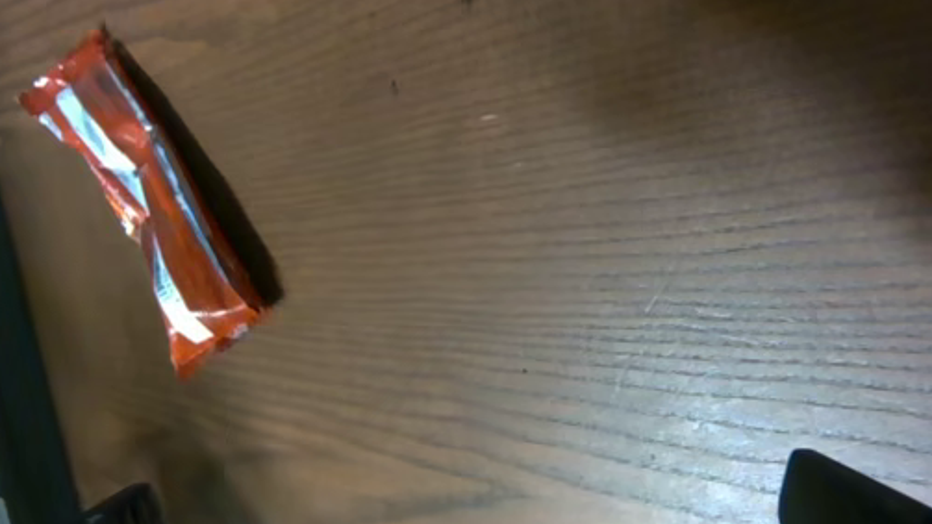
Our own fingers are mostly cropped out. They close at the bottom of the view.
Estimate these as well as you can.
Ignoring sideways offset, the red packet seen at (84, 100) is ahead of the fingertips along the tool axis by 20.3 centimeters.
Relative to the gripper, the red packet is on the left.
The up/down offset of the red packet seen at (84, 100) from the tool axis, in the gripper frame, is 4.2 centimeters up.
